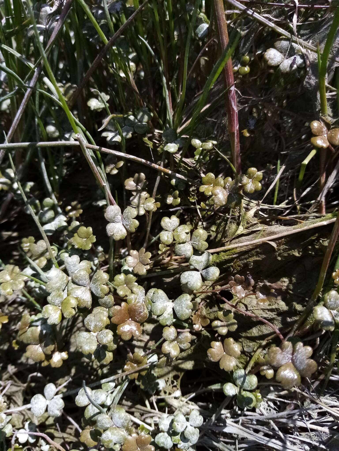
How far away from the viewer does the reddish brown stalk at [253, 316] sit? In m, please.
0.159 m or so.
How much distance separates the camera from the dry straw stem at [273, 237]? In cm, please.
Looks like 16.2 cm.
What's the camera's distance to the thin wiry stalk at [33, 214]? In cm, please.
It's about 16.8 cm away.
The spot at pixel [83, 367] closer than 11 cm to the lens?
No
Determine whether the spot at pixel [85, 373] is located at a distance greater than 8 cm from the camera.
Yes
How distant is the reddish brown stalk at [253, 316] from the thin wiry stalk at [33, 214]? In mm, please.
~109 mm
